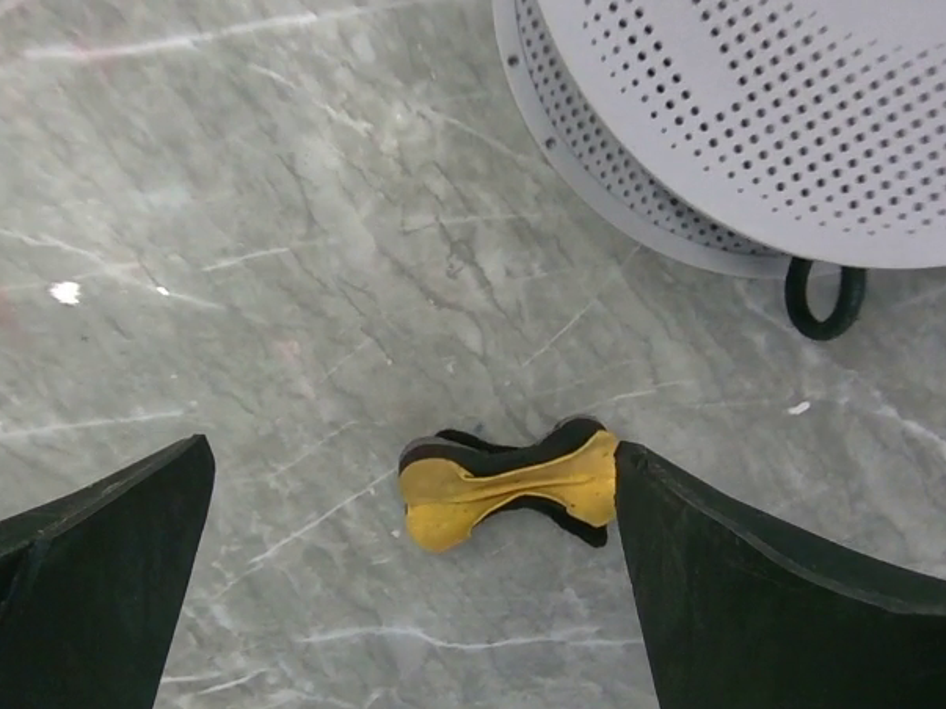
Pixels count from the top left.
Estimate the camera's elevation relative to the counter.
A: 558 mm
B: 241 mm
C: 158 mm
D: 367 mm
B
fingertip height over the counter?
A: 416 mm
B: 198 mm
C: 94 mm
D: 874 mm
C
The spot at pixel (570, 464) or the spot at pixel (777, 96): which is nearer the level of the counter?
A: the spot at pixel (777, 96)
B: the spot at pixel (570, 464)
B
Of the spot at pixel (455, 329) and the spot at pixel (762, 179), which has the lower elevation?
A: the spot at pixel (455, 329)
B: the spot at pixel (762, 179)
A
